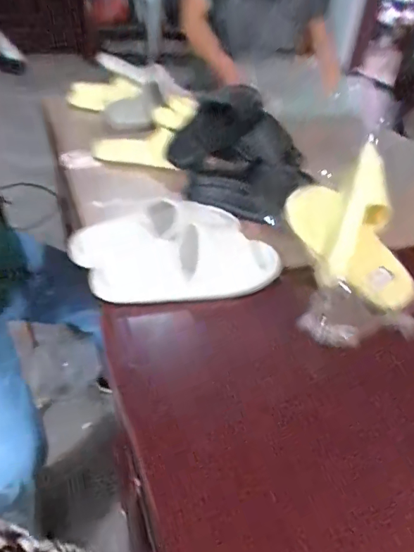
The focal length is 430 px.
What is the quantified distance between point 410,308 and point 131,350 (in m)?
0.64

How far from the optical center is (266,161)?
0.88m

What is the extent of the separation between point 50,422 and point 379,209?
1.21 m

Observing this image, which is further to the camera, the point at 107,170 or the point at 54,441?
the point at 54,441

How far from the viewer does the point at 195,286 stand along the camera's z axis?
2.431ft

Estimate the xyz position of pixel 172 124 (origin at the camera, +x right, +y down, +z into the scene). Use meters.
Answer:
(-0.082, -0.354, 1.003)

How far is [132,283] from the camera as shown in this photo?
759 mm

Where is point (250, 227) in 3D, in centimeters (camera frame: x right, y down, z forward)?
(8.4, -9.4, 82.9)

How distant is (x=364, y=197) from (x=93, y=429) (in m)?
1.10

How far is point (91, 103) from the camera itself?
4.206 feet

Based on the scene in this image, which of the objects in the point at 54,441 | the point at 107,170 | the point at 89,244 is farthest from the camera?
the point at 54,441

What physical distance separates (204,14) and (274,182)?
1031mm

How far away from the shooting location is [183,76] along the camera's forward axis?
1.96 meters

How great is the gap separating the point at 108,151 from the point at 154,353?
0.49 m

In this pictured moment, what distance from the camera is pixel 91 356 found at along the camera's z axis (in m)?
1.43

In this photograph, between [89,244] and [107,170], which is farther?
[107,170]

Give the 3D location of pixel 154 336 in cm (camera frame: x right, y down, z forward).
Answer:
(-12.6, 14.6, 102.5)

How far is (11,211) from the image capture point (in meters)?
1.16

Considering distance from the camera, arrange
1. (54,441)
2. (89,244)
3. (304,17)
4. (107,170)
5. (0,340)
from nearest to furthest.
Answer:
(89,244) < (0,340) < (107,170) < (54,441) < (304,17)

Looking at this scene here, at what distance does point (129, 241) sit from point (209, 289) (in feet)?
0.53

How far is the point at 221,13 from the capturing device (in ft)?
4.99

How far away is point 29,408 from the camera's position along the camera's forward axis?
3.136 feet

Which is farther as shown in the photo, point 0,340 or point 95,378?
point 95,378
